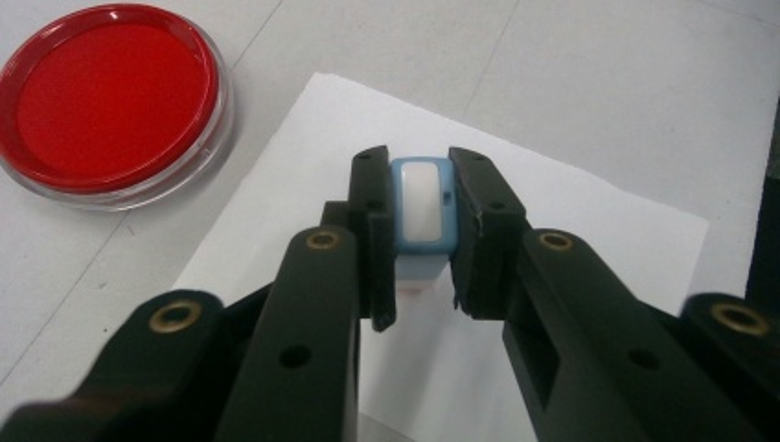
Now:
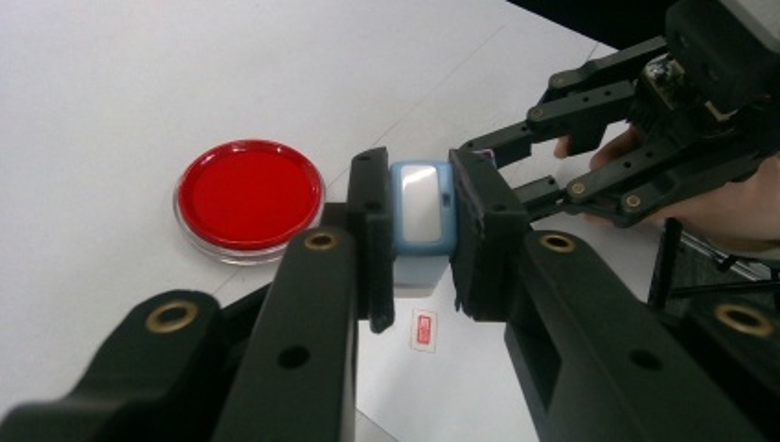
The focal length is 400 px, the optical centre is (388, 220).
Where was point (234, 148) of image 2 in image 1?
[69, 29]
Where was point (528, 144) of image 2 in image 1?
moved
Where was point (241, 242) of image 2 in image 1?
[101, 179]
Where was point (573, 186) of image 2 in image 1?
moved
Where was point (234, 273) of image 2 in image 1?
[117, 225]
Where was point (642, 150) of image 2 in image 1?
moved
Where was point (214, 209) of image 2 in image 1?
[55, 135]
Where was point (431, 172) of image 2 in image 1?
moved
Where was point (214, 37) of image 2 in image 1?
out of view
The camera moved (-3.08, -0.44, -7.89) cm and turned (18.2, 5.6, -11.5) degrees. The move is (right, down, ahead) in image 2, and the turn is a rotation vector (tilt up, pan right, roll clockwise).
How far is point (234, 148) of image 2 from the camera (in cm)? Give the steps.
In image 1: (69, 29)
Lens distortion: small
Without the rotation = (69, 29) rotated by (-18.2, -5.6, 11.5) degrees = (75, 101)
Parallax in x = 75 - 234 = -159 px
Pixels from centre = 75 - 388 = -313 px
Depth = (focal length * move right - pixels from centre * move ahead) / parallax = (400 * (-3.08) - (-313) * (-7.89)) / (-159) = (-1232 - 2469.57) / (-159) = -3701.57 / (-159) = 23.3 cm
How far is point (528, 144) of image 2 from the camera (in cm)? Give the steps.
In image 1: it moved, so can't triangulate
Depth ≈ 20.2 cm
